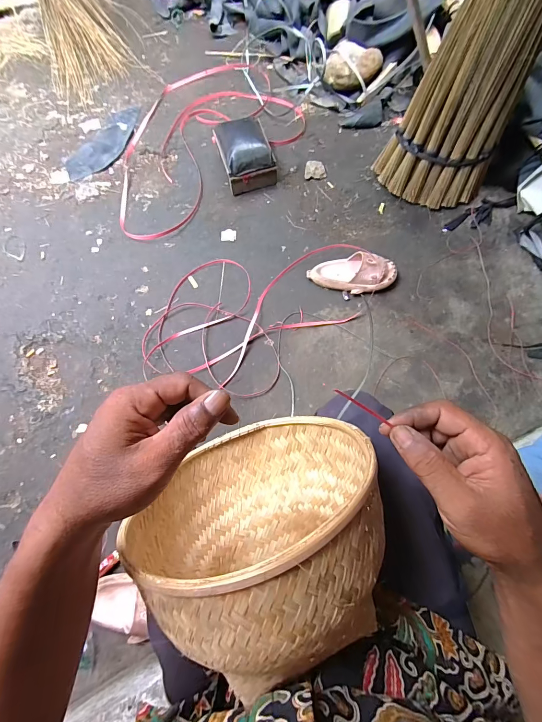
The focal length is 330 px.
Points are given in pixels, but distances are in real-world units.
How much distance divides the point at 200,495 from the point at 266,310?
0.674 meters

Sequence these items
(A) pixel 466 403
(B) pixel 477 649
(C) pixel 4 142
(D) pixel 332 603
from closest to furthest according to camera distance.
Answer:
(D) pixel 332 603, (B) pixel 477 649, (A) pixel 466 403, (C) pixel 4 142

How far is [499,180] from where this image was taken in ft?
3.415

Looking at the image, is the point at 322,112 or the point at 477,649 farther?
the point at 322,112

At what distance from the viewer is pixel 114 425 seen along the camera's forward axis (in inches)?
8.49

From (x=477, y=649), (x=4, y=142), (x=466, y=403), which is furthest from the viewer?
(x=4, y=142)

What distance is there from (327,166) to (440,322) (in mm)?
708

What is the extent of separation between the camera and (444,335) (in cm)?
98.9

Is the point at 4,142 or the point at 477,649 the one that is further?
the point at 4,142

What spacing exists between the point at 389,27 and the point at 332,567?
164.9 cm

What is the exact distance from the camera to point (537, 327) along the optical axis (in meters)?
0.972

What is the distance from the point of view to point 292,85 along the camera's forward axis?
1.336m

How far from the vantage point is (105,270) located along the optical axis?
44.27 inches

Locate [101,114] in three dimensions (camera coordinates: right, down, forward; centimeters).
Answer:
(-70.8, -103.1, 137.4)

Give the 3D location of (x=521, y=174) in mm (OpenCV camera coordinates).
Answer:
(742, -552, 972)

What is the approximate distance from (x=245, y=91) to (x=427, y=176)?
862 millimetres

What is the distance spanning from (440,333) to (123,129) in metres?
1.454

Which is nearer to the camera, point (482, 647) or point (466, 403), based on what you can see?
point (482, 647)

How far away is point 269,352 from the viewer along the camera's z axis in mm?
985

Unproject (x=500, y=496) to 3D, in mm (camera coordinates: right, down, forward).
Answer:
(152, 90, 218)

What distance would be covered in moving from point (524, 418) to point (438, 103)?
0.874m

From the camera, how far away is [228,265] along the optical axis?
1099 millimetres

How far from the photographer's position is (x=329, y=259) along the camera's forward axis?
1.066 m
